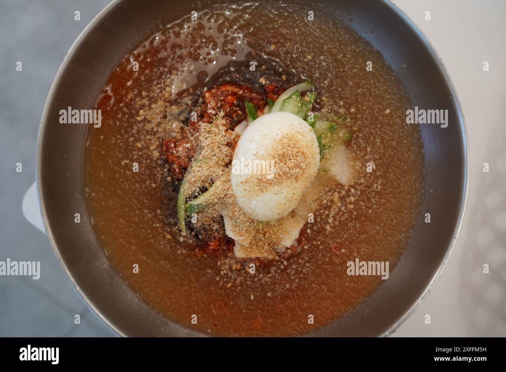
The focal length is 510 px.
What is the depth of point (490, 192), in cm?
28.8
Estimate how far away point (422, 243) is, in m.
0.277
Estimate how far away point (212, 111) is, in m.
0.265
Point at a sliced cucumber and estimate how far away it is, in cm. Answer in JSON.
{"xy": [182, 200], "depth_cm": 26.3}
